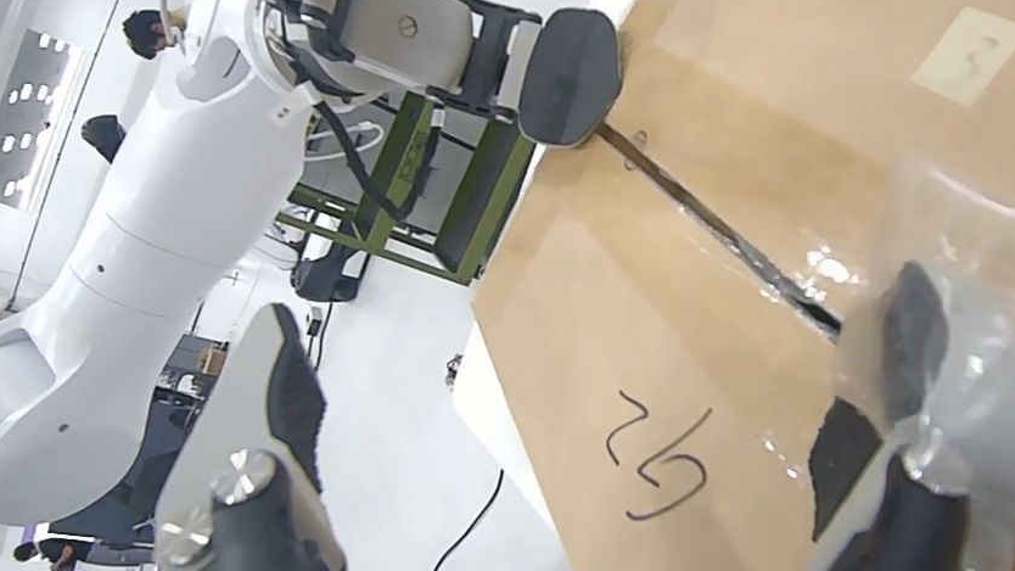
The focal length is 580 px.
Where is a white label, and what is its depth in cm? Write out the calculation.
Location: (977, 45)
Edge pixels: (940, 94), (999, 17)
Size in pixels = √((999 - 940)² + (94 - 17)²) = 97 px
Physical size ≈ 2.1 cm
Depth = focal length · physical size / size in pixels = 580 · 2.1 / 97 = 12.6 cm
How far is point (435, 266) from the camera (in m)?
2.024
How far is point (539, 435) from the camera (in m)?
0.227
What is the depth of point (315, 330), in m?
3.533
